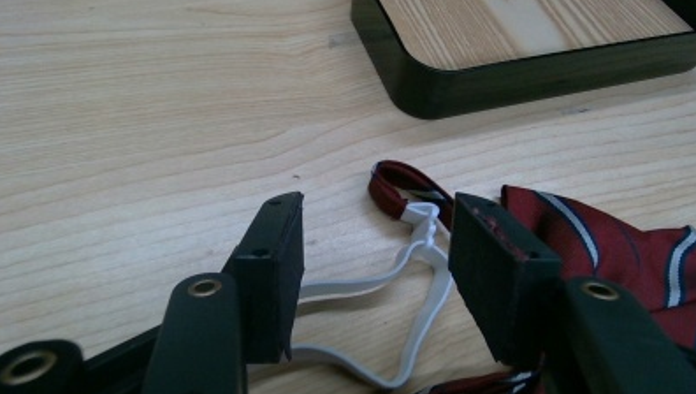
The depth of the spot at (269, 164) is 16 centimeters.
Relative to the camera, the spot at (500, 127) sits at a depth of 19 centimeters.
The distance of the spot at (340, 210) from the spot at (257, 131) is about 5 centimeters.
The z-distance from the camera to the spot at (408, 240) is 15 centimeters.
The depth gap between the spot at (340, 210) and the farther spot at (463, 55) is 4 centimeters.
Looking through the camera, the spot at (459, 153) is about 18 centimeters away.
